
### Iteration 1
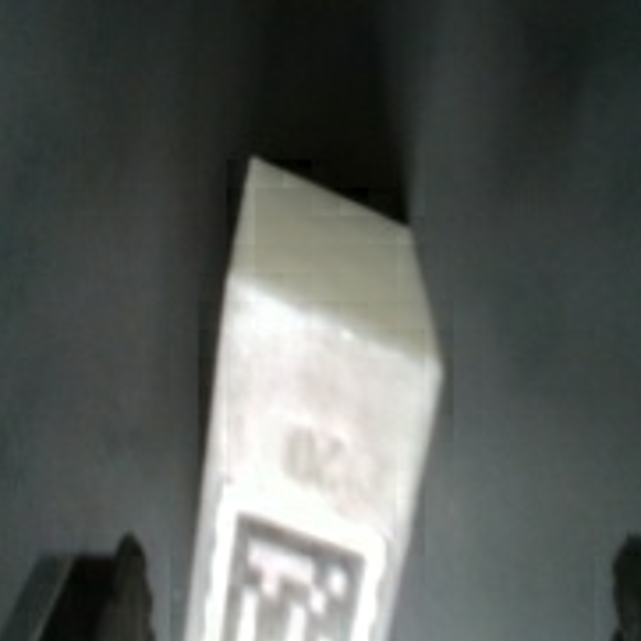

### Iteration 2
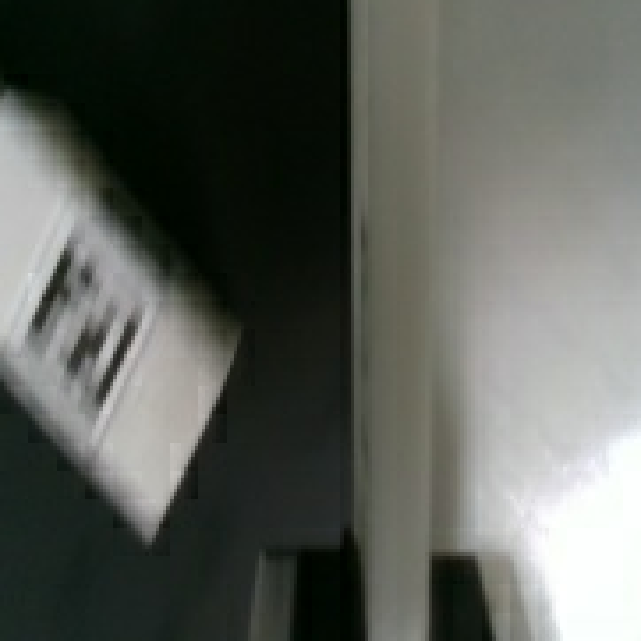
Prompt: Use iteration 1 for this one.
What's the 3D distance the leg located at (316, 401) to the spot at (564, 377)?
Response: around 5.9 cm

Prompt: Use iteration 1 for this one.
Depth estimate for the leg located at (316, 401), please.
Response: around 7.8 cm

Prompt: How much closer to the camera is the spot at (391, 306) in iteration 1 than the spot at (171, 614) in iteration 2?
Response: 9.5 cm

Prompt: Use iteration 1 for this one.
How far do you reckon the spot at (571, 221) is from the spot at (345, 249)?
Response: around 4.6 cm

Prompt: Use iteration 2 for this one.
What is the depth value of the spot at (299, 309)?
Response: around 17.2 cm

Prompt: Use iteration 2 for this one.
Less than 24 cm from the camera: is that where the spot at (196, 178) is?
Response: yes

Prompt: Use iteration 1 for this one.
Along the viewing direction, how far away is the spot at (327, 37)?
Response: around 9.5 cm

